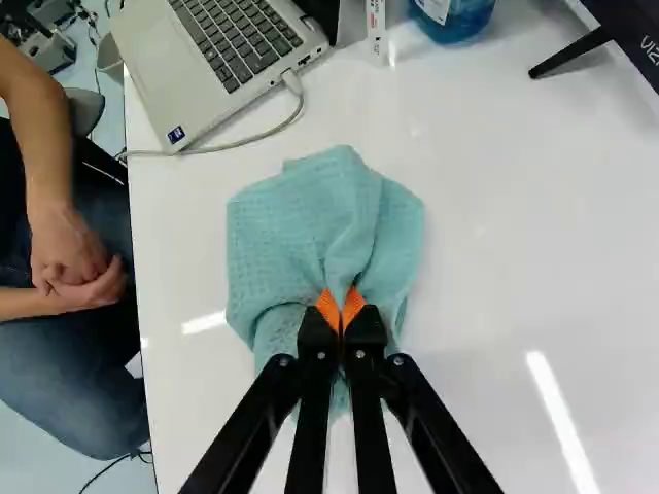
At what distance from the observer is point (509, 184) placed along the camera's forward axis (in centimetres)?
21.4

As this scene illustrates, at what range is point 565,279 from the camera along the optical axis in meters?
0.192

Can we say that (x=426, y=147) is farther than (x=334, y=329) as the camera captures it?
Yes

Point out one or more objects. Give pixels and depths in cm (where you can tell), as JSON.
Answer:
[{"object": "blue bottle", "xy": [453, 14], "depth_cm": 22.7}, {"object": "cable", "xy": [246, 143]}, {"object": "laptop", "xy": [221, 61], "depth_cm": 28.5}, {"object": "tabletop", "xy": [494, 257], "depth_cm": 20.3}, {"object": "green towel", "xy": [300, 233]}, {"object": "black stand leg", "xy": [571, 51], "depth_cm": 21.1}]

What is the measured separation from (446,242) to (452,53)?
0.678ft

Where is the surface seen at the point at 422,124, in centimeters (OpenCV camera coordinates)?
(8.2, -13.0, 24.0)

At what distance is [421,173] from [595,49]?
21.9 centimetres

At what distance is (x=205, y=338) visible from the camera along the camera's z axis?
22.4cm

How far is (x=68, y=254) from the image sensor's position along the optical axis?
1.253ft

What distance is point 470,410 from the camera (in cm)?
18.3

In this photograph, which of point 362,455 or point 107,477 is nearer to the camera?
point 362,455

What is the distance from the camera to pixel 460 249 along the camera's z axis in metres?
0.209

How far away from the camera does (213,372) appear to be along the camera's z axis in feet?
0.708

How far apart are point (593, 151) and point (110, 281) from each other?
68.9 centimetres

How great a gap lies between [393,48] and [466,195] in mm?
187

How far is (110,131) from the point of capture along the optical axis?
57.41 inches

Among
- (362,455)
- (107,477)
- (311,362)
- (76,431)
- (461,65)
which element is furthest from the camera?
(107,477)

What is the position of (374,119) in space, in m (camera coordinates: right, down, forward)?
(0.036, -0.140, 0.250)
